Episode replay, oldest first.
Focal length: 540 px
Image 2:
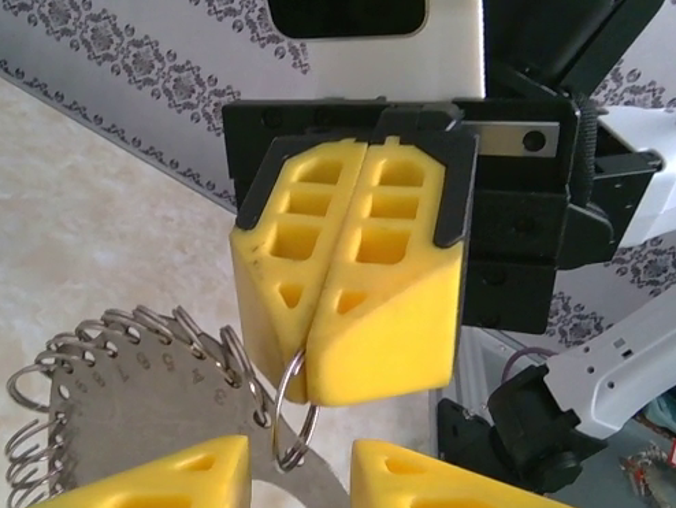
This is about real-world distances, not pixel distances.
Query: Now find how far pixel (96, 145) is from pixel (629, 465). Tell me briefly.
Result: Around 79.8 centimeters.
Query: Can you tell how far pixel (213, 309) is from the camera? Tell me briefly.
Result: Close to 52.7 centimeters.
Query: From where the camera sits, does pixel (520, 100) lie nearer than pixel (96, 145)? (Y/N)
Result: Y
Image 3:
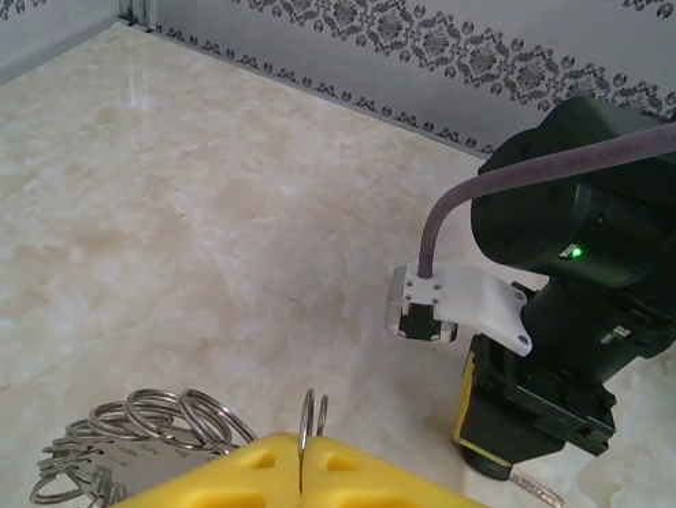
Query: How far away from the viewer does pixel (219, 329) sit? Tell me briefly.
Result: About 39.0 centimeters from the camera.
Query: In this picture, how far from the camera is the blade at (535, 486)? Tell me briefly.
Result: 36.0 centimeters or so.
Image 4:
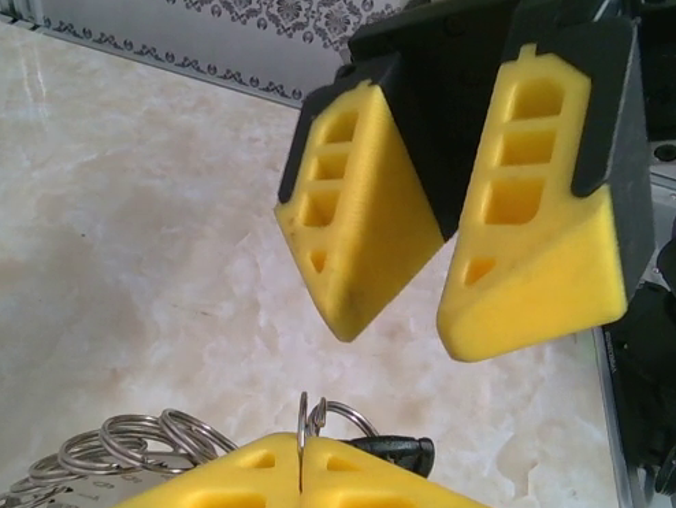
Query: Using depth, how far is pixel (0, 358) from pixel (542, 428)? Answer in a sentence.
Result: The distance is about 39.1 centimeters.
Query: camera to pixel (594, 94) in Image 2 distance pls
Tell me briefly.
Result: Somewhere near 64.4 centimeters.
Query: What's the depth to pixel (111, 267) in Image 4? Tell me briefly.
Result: About 41.6 centimeters from the camera.
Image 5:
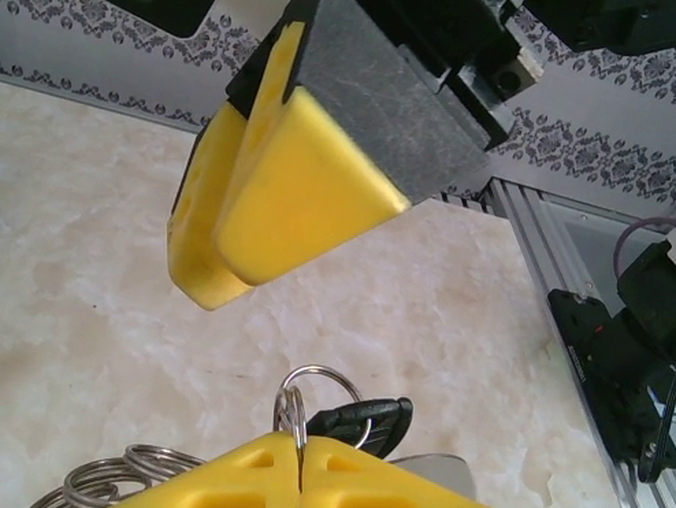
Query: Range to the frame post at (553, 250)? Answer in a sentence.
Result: Its depth is about 69.5 centimeters.
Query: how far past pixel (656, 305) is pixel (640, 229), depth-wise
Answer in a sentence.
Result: Pixel (640, 229) is 33.9 centimeters farther back.
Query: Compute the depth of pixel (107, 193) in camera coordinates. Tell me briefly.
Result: About 49.9 centimeters from the camera.
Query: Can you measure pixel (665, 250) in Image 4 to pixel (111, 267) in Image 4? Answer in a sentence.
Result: The distance is about 42.1 centimeters.
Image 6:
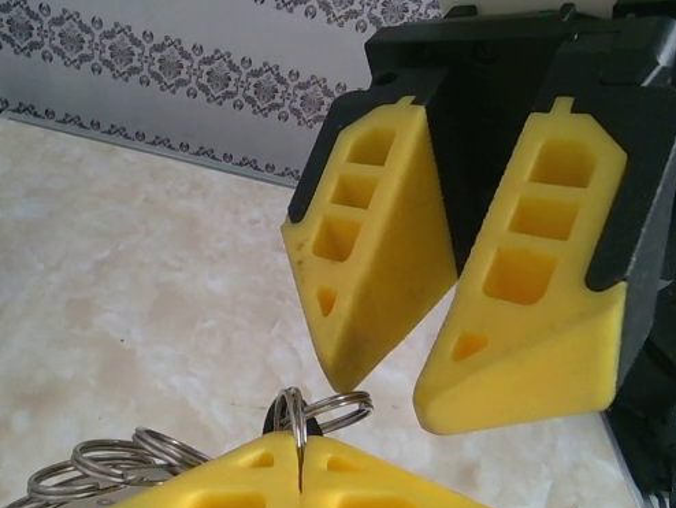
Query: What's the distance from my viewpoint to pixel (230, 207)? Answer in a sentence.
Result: It's roughly 59.5 centimeters from the lens.
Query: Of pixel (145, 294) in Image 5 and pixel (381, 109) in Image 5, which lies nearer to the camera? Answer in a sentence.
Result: Pixel (381, 109) in Image 5 sits closer.
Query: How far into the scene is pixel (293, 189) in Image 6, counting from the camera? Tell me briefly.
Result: 69.0 centimeters from the camera.
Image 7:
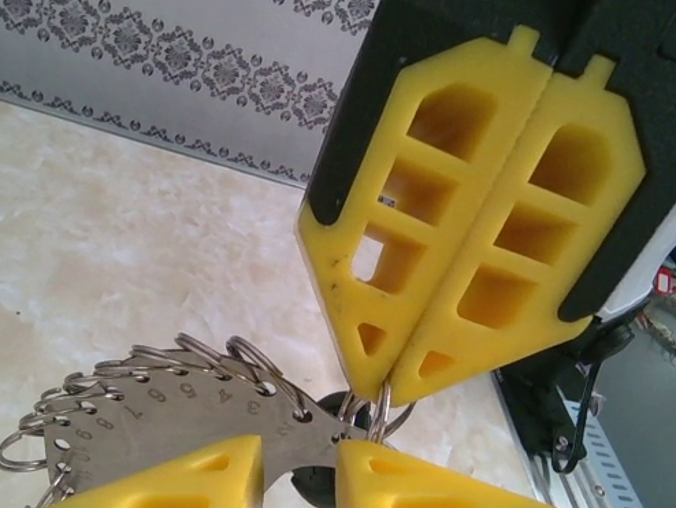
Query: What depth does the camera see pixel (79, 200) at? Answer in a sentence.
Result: It's about 49.2 centimeters away.
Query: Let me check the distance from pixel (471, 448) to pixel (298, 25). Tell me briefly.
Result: Somewhere around 49.3 centimeters.
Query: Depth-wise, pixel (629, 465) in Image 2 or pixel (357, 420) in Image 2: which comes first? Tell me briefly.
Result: Going with pixel (357, 420) in Image 2.
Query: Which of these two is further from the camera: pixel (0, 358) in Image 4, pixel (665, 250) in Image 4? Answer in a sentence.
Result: It's pixel (665, 250) in Image 4.
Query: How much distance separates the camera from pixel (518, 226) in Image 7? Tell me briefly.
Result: 9.2 centimeters from the camera.
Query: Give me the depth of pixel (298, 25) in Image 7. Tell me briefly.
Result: 63.2 centimeters.
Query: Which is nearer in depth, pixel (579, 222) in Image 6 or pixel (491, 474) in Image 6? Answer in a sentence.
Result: It looks like pixel (579, 222) in Image 6 is nearer.
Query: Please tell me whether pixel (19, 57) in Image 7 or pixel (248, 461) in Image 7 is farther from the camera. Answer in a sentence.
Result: I think pixel (19, 57) in Image 7.
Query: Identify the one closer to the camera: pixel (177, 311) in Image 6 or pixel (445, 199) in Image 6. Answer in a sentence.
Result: It's pixel (445, 199) in Image 6.
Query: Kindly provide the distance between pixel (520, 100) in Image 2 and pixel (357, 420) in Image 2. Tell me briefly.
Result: Roughly 42.8 centimeters in a straight line.
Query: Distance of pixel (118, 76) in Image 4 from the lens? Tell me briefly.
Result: Looks like 59.8 centimeters.
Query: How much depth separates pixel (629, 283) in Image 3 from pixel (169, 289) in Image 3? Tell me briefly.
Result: By about 16.7 centimeters.
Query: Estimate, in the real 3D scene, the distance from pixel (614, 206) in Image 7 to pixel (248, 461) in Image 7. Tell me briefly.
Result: Estimated: 6.7 centimeters.
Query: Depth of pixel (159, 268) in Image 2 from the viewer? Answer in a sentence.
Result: The depth is 52.8 centimeters.
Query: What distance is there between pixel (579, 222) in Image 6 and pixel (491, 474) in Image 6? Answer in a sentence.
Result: They're about 39.7 centimeters apart.
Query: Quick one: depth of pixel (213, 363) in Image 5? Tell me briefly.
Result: 40.8 centimeters or so.
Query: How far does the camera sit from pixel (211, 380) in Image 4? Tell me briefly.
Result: 37.2 centimeters.
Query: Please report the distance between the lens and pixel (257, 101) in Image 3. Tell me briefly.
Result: 62.3 centimeters, roughly.
